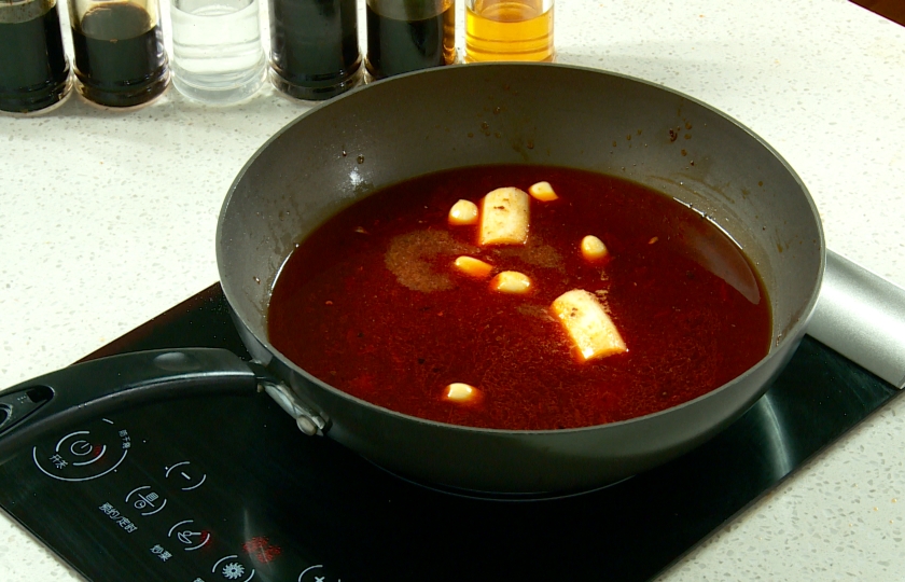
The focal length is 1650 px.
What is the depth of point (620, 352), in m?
0.82
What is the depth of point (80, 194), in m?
1.00
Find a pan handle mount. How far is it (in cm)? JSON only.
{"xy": [295, 409], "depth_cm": 72.4}
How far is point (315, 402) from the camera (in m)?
0.71
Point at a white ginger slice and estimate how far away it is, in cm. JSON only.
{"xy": [587, 324], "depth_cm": 82.8}
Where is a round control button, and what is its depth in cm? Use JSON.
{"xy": [84, 453], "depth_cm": 79.7}
